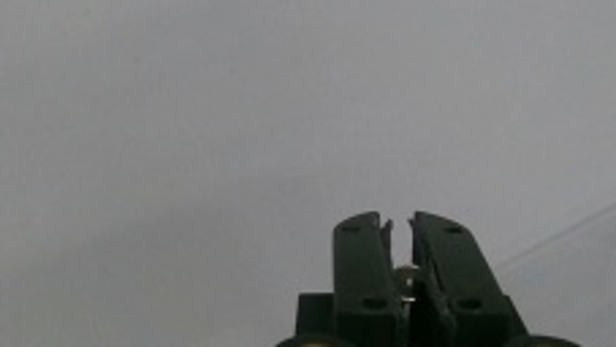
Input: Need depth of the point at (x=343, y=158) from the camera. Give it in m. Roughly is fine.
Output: Approximately 0.17 meters.
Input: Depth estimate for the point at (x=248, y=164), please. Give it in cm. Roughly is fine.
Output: Approximately 17 centimeters.
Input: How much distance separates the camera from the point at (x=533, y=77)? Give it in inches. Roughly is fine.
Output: Approximately 7 inches.
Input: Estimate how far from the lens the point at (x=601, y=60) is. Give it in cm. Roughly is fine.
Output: Approximately 19 centimeters.
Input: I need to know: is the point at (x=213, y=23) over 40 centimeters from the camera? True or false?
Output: False.
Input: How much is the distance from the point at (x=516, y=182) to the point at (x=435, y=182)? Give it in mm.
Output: Approximately 24 millimeters.
